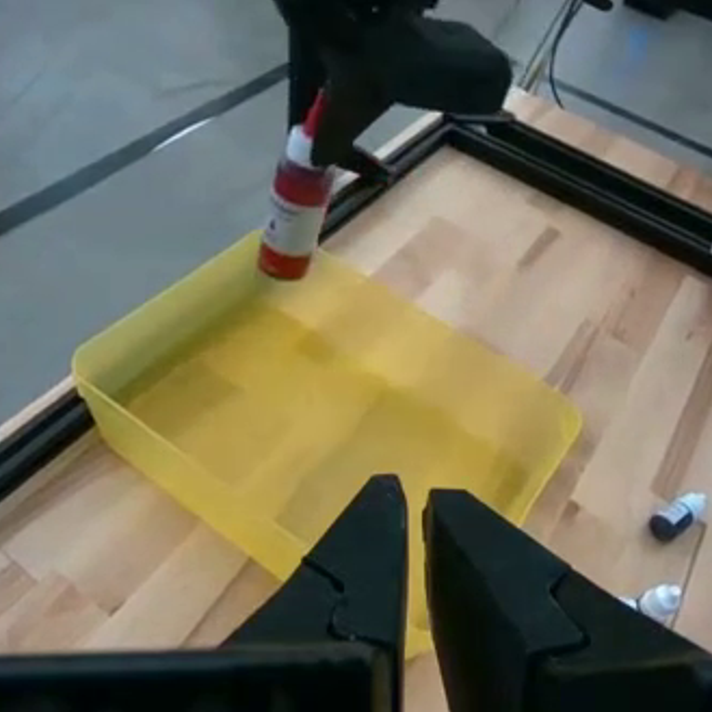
the yellow tray @ <273, 390> L/R = left
the yellow tray @ <273, 390> distance from viewpoint (centimeters) = 48
